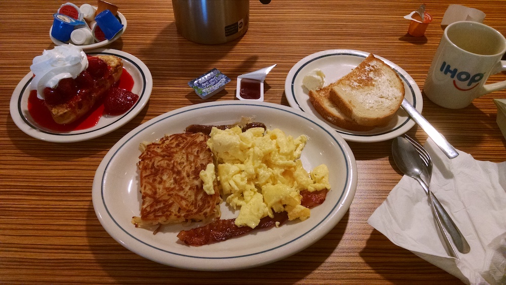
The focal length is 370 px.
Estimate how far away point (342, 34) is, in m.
0.679
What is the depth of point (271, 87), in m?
0.572
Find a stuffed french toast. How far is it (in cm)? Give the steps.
Position in the image: (73, 80)
Opposite edges: (31, 88), (122, 68)
Apparent size = √((122 − 31)² + (88 − 68)²) = 93 px
Real size ≈ 12.8 cm
Depth = focal length × real size ÷ apparent size = 370 × 12.8 ÷ 93 = 50.9 cm
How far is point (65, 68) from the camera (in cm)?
50.0
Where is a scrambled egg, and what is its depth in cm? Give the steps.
Position in the image: (262, 173)
Opposite edges: (207, 145), (329, 189)
Apparent size = √((329 − 207)² + (189 − 145)²) = 130 px
Real size ≈ 14.6 cm
Depth = focal length × real size ÷ apparent size = 370 × 14.6 ÷ 130 = 41.6 cm
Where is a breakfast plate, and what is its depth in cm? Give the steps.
Position in the image: (239, 248)
Opposite edges: (93, 204), (356, 173)
Apparent size = √((356 − 93)² + (204 − 173)²) = 265 px
Real size ≈ 28.9 cm
Depth = focal length × real size ÷ apparent size = 370 × 28.9 ÷ 265 = 40.4 cm
